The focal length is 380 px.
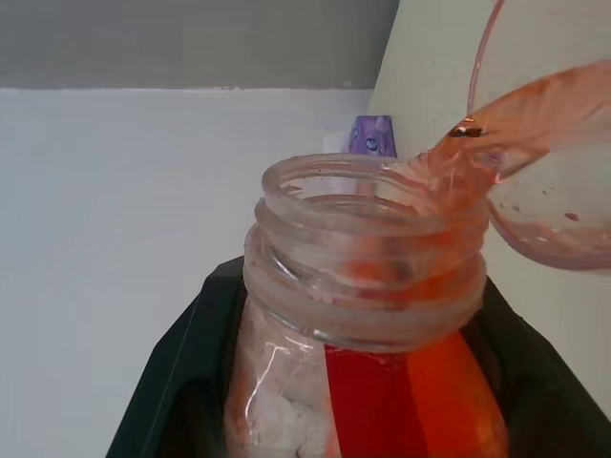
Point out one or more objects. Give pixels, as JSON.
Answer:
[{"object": "bottle", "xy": [368, 372]}]

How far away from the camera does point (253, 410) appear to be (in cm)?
6.3

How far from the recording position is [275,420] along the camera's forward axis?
6.3 centimetres

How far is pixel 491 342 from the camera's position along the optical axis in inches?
2.63

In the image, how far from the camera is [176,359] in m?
0.062

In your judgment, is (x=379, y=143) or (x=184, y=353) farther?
(x=379, y=143)

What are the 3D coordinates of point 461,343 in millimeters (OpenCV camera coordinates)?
(29, 21, 68)

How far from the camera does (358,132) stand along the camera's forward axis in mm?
660

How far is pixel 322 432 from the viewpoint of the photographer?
0.203 ft

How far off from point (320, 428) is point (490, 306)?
3.9 centimetres

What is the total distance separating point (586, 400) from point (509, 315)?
0.017m

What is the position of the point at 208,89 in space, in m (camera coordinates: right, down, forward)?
(-0.211, -0.310, 0.822)

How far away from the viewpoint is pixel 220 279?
0.074 meters

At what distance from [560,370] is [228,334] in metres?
0.058

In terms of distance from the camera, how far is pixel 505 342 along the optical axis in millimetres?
66
